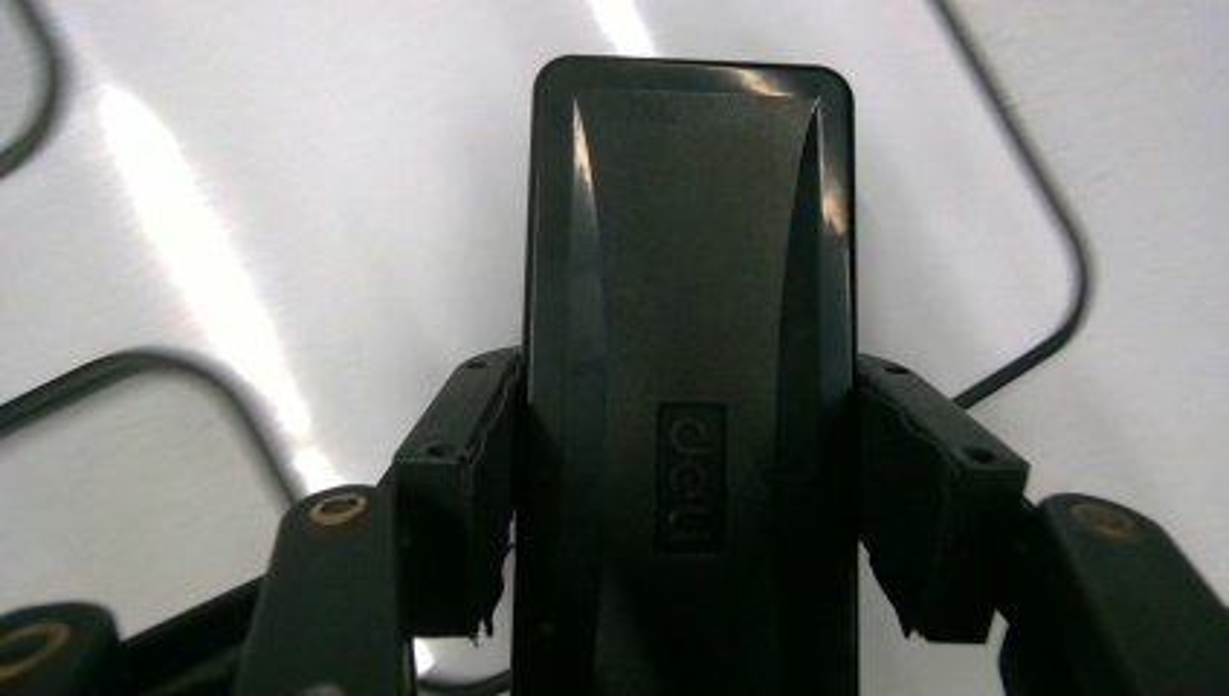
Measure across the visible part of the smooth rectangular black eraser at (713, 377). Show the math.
True span ≈ 4.0 cm
Opposite edges: (528, 377), (850, 377)
Span in pixels = 850 - 528 = 322 px
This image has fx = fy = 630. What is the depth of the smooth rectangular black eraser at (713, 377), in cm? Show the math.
Depth = focal length * true span / span in pixels = 630 * 4.0 / 322 = 7.8 cm
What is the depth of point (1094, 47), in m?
0.14
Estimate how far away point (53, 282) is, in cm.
11.0
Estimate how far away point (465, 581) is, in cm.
6.5
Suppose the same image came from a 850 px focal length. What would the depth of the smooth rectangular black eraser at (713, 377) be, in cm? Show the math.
Depth = focal length * true span / span in pixels = 850 * 4.0 / 322 = 10.6 cm
